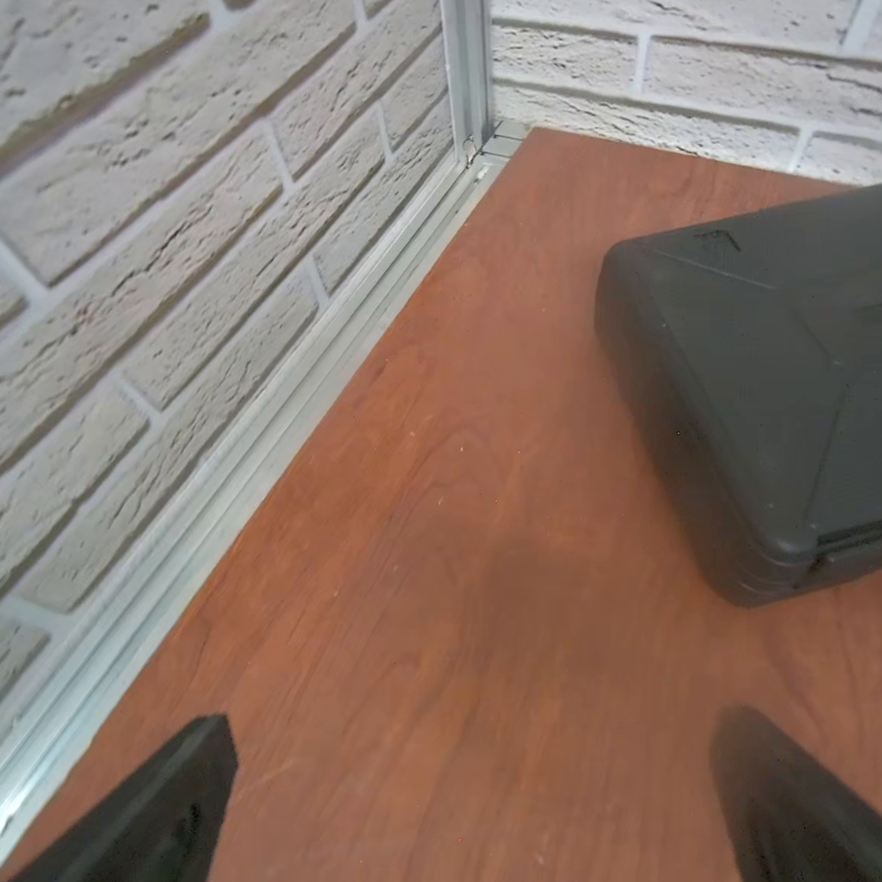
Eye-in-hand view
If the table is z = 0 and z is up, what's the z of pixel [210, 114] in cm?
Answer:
approximately 13.4cm
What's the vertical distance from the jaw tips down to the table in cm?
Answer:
approximately 15.4cm
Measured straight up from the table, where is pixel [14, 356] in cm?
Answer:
approximately 10.5cm
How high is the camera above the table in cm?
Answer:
approximately 26.1cm
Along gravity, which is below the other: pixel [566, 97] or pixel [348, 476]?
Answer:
pixel [348, 476]
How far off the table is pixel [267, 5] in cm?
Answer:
approximately 15.9cm
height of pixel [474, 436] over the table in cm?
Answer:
approximately 0.0cm
